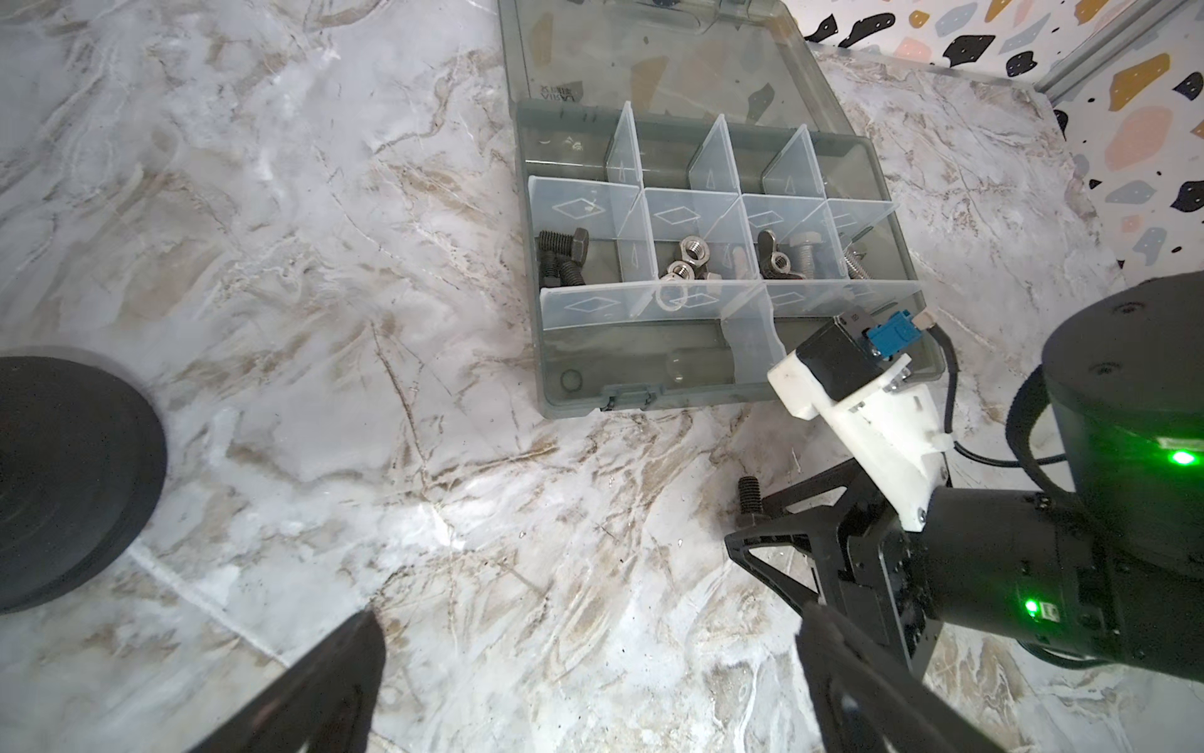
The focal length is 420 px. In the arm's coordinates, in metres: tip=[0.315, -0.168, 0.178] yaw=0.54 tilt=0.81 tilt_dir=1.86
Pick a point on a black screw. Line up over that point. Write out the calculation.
Black screw: at (749, 499)
Where the gripper would land: (523, 570)
Offset right in the image: about 0.147 m
Offset up in the image: about 0.040 m
Image right, in the arm's axes = (cos(yaw), sin(yaw)) = (cos(0.54), sin(0.54)) = (0.858, 0.514)
Image up, in the arm's axes = (-sin(yaw), cos(yaw)) = (-0.514, 0.858)
Move = offset right * image right + offset up * image up = 0.147 * (0.858, 0.514) + 0.040 * (-0.514, 0.858) = (0.106, 0.110) m
Goal = tip + move = (0.315, -0.168) + (0.106, 0.110) = (0.421, -0.058) m
Length of the move = sqrt(0.106^2 + 0.110^2) = 0.153 m
Lined up already (within 0.02 m)? 0.153 >= 0.02, so no
